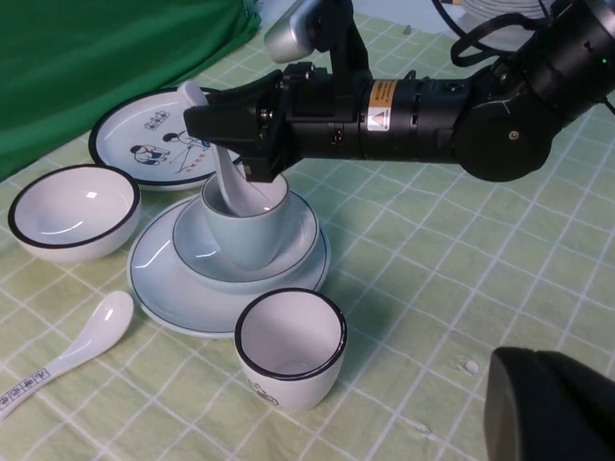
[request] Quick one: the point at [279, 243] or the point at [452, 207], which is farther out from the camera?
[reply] the point at [452, 207]
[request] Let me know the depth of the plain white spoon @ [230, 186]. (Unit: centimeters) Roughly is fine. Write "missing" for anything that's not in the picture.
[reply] approximately 48 cm
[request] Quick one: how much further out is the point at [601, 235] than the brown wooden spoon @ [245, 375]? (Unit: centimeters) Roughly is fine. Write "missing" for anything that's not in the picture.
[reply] missing
